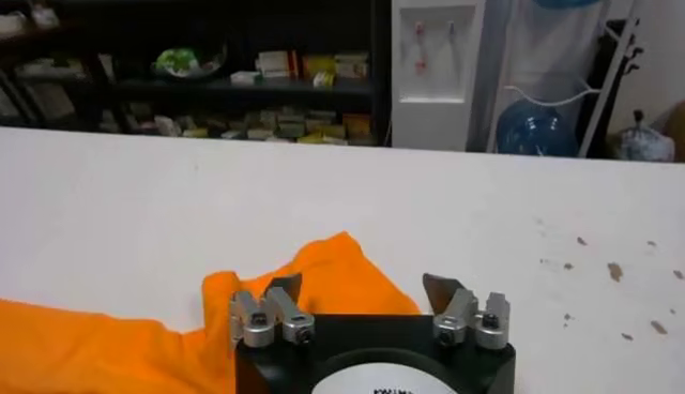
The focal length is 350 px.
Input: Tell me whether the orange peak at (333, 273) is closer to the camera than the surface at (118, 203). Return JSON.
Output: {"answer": true}
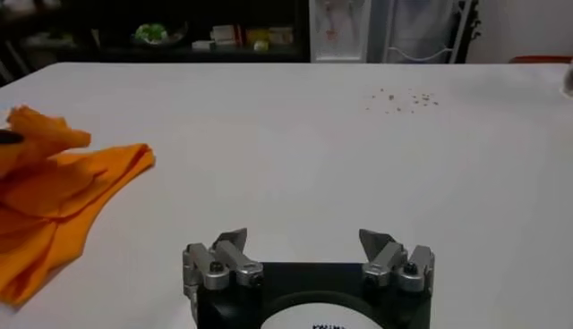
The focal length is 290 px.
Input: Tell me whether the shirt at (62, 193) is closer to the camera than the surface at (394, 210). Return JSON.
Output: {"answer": false}
